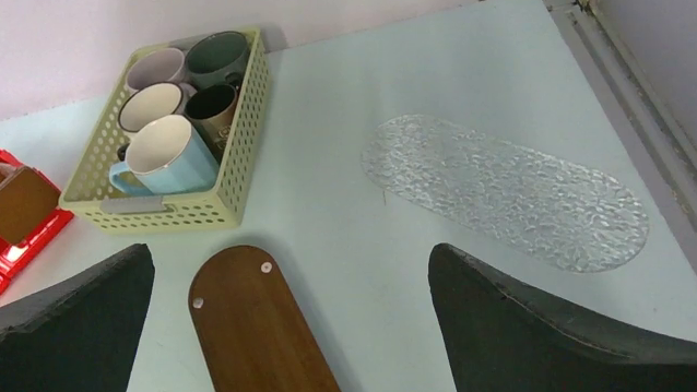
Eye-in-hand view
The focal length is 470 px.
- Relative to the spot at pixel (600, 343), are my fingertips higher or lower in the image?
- higher
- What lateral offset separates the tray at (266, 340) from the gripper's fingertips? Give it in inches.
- left: 0.9 inches
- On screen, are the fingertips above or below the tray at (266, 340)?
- above
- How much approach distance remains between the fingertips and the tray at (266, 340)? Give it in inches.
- about 3.6 inches
